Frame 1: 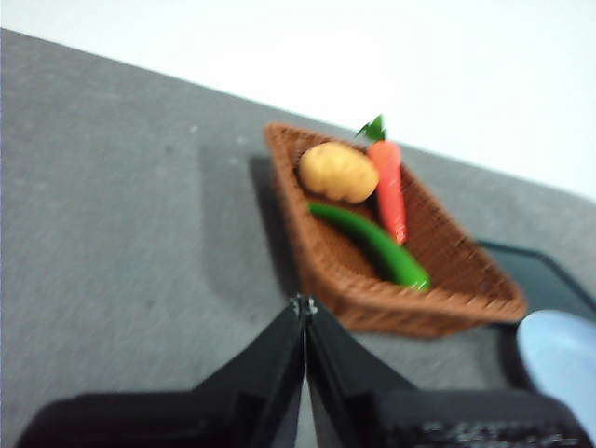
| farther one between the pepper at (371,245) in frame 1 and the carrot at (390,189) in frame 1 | carrot |
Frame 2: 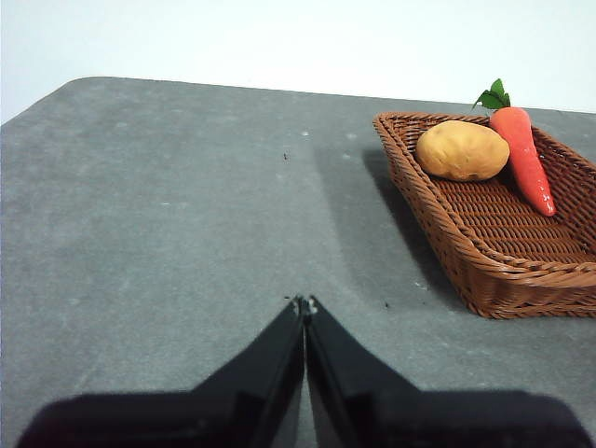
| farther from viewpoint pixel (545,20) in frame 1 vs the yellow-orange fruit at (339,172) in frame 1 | pixel (545,20) in frame 1 |
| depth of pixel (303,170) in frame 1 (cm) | 47 |
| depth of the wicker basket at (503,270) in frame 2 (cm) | 25 |
